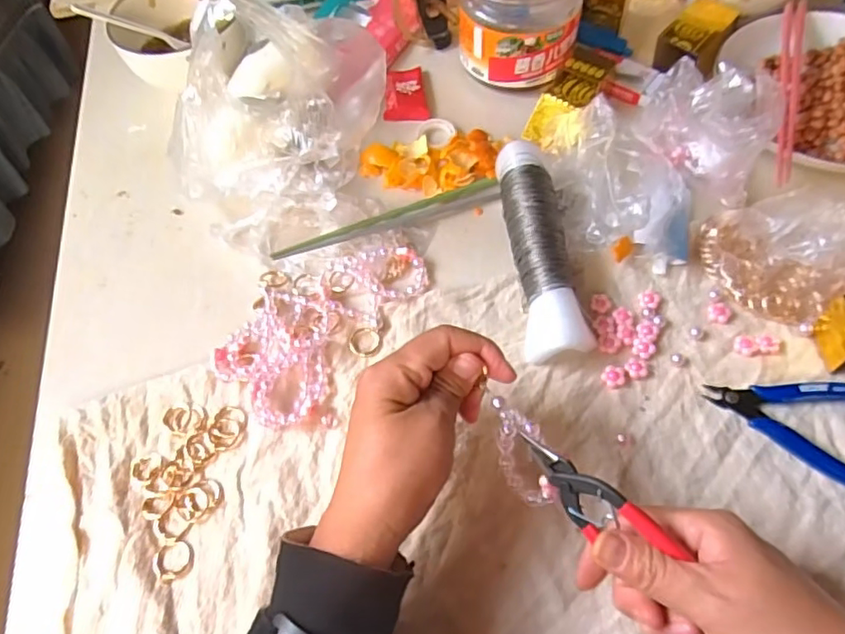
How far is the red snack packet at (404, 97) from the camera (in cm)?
57.0
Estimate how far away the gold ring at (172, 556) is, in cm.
37.0
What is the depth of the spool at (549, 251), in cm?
45.0
